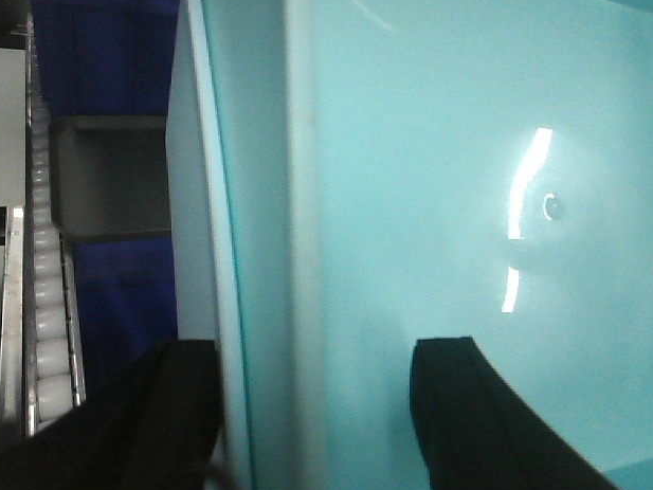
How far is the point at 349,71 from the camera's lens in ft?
0.499

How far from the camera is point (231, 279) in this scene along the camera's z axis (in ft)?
0.360

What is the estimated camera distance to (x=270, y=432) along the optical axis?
0.098 m

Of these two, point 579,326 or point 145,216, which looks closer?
point 579,326

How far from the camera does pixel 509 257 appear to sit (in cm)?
17.4

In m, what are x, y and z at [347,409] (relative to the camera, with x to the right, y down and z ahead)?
(0.005, 0.038, 0.126)

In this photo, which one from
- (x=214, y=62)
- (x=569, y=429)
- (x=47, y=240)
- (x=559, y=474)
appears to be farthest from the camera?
(x=47, y=240)

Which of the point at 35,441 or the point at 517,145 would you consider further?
the point at 517,145

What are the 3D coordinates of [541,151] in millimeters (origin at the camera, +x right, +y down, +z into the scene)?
(82, -36, 203)

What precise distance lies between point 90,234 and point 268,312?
0.488 m

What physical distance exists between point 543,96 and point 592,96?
3.4 centimetres

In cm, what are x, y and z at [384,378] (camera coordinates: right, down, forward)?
(1.4, 3.3, 13.4)

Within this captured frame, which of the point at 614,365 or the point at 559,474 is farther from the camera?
the point at 614,365

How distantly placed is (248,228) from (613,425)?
0.184 m

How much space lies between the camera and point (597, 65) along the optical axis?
0.762ft

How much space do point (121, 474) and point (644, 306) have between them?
227 millimetres

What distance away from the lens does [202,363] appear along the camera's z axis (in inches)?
3.84

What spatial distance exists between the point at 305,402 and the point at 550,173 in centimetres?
15.5

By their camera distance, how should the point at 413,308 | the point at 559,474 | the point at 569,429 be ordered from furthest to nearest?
the point at 569,429, the point at 413,308, the point at 559,474

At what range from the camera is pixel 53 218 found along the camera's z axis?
20.86 inches

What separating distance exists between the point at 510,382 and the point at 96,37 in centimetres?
52.6

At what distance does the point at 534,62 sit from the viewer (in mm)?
209

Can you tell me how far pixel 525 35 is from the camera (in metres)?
0.208
